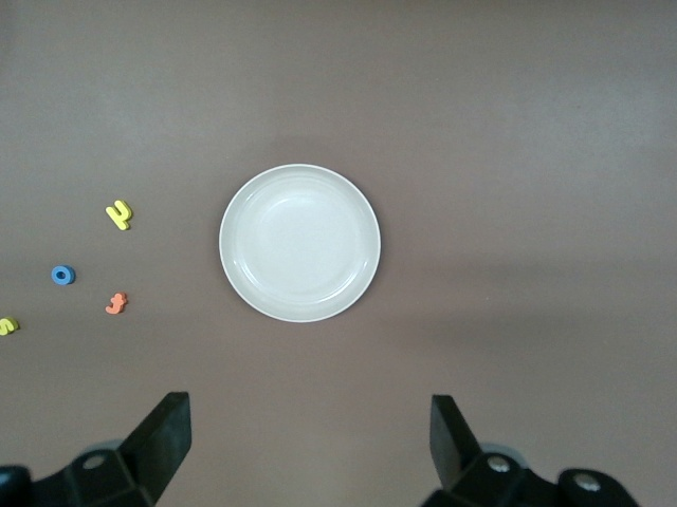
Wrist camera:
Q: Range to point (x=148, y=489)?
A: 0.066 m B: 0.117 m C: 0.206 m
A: B
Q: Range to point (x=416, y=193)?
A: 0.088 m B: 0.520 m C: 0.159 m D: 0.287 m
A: B
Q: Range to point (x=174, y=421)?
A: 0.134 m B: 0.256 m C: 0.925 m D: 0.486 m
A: A
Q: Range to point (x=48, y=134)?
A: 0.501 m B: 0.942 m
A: A
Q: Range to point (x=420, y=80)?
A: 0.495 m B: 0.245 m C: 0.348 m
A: A
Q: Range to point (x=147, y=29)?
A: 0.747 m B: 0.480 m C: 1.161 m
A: B
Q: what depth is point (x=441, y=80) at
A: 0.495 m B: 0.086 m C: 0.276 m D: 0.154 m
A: A
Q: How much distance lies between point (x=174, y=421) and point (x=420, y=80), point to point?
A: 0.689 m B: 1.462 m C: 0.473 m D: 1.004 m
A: C
